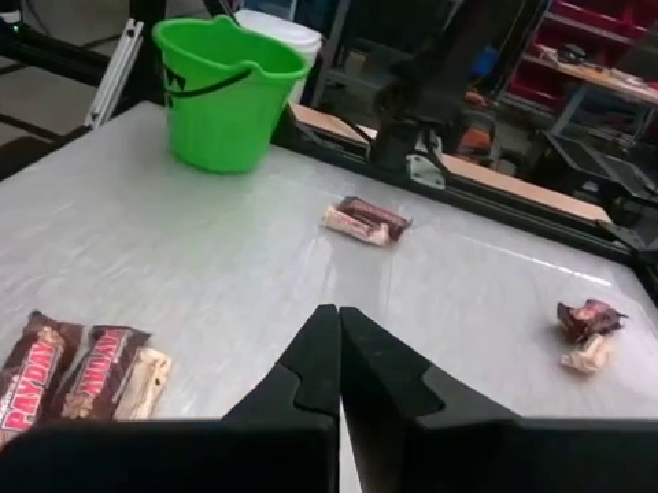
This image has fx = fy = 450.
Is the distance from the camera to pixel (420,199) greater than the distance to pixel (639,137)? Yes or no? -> no
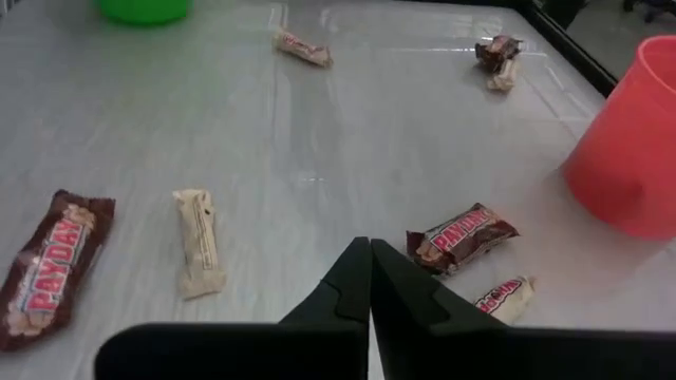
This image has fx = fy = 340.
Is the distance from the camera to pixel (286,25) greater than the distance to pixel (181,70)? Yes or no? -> yes
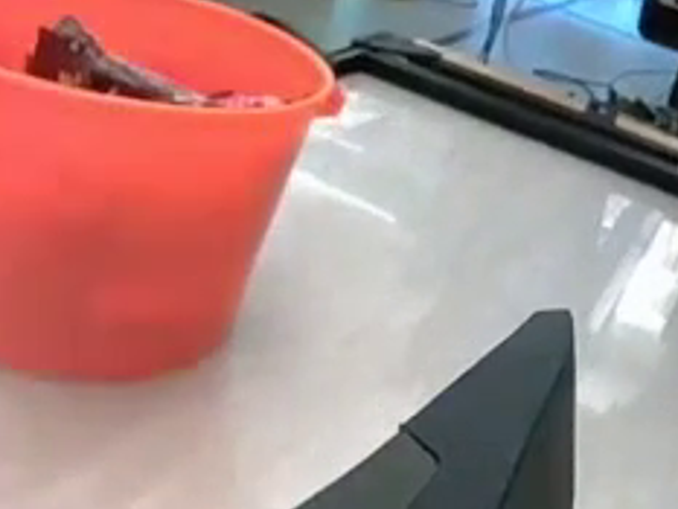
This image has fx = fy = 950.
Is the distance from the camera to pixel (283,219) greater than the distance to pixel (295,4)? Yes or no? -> no
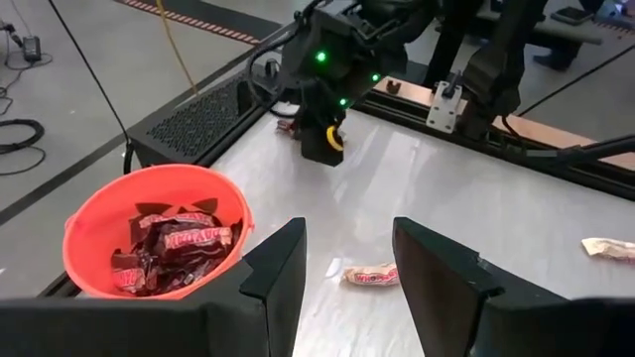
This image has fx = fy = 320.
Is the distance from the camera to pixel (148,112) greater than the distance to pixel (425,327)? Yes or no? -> yes
